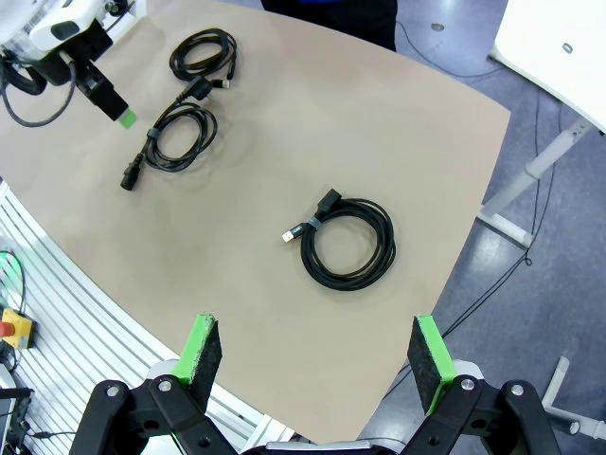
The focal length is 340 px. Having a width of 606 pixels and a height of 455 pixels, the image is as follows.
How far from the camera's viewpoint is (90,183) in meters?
0.52

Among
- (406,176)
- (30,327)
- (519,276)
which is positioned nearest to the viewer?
(406,176)

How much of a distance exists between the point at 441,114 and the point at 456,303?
975 mm

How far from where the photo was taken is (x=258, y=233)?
471mm

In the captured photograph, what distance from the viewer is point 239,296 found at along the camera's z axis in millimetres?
450

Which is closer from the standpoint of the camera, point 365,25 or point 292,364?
point 292,364

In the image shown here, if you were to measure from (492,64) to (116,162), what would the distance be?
1.91 meters

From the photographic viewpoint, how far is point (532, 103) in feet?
4.82

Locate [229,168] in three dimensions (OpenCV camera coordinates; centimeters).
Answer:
(-11.3, -10.1, 50.2)

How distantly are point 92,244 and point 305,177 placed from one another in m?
0.36

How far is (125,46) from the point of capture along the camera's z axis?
24.23 inches

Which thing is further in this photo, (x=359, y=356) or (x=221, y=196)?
(x=221, y=196)

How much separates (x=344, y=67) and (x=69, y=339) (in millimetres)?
776

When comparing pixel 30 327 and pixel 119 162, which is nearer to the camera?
pixel 119 162

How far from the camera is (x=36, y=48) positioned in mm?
231

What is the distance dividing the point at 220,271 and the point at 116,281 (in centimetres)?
17.4

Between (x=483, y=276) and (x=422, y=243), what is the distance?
3.344 feet

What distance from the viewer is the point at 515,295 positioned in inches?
48.52

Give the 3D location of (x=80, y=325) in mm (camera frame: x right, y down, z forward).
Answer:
(-477, 192, 605)

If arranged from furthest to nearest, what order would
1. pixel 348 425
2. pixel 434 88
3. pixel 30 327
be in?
pixel 30 327, pixel 434 88, pixel 348 425

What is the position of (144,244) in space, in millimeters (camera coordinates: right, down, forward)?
(-243, 13, 482)

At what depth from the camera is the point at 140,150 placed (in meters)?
0.53

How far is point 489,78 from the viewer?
153.4 cm
